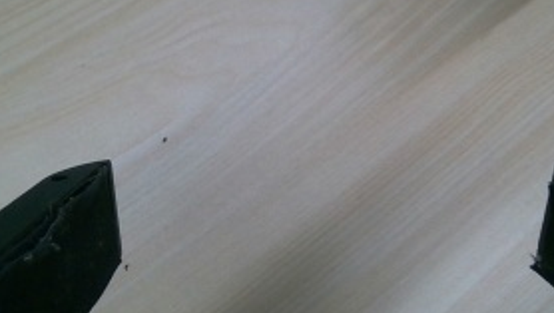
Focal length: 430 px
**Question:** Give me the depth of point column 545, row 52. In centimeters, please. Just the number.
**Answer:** 19.3

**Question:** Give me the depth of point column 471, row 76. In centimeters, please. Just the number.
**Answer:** 18.8

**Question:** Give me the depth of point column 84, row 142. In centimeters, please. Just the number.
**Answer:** 17.7

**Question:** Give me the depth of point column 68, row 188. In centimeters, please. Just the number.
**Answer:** 7.7

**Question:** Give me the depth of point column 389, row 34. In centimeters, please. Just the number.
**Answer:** 19.4

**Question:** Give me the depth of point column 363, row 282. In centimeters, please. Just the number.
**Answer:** 16.1

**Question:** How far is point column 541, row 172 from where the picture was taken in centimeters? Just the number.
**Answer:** 17.5

